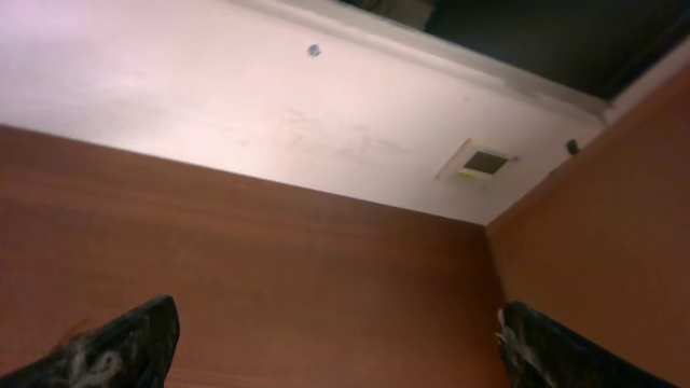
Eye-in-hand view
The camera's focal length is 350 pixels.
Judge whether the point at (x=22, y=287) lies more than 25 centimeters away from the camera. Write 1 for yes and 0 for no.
1
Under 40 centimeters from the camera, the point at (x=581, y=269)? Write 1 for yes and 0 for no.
0
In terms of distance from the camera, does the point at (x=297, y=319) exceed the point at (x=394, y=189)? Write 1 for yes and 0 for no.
0
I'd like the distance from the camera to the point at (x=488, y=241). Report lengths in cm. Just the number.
92.4
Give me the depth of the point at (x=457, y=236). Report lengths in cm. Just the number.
89.4
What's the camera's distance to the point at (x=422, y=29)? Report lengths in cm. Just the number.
57.4
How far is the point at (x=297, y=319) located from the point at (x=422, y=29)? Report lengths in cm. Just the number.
54.2
